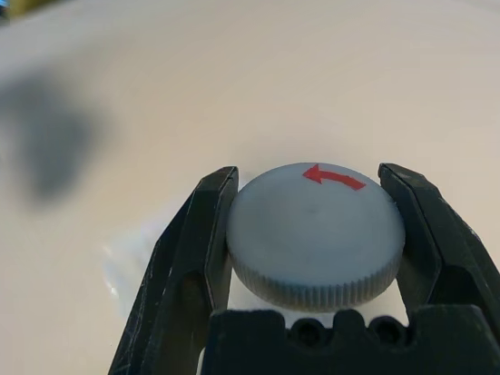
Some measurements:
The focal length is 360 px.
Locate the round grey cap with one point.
(316,233)
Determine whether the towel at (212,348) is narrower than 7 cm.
not visible
